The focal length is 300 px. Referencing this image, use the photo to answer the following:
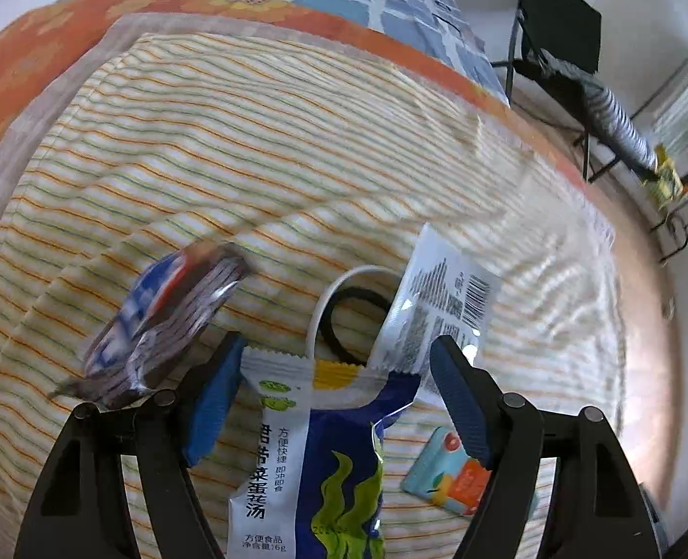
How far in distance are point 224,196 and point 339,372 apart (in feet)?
0.314

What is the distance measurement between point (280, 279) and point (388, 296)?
4.9 centimetres

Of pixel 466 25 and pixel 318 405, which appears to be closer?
pixel 318 405

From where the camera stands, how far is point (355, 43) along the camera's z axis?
0.256 m

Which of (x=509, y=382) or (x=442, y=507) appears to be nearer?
(x=442, y=507)

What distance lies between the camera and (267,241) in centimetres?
13.3

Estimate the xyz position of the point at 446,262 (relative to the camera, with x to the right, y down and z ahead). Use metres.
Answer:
(0.052, -0.008, 0.147)

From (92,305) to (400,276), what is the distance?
140 mm

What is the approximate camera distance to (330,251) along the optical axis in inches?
5.61

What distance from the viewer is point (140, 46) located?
0.468ft

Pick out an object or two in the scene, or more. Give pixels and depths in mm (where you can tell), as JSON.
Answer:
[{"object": "black ring", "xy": [350, 323]}, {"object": "white sachet", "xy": [439, 313], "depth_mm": 136}]

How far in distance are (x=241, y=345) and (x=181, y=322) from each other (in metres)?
0.023

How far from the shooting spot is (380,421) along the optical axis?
0.099 metres

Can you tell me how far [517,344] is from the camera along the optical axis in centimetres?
17.0

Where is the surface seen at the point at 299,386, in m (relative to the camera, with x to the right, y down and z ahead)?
(-0.015, 0.037, 0.099)

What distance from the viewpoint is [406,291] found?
0.422 ft

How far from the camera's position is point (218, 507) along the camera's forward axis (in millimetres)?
91
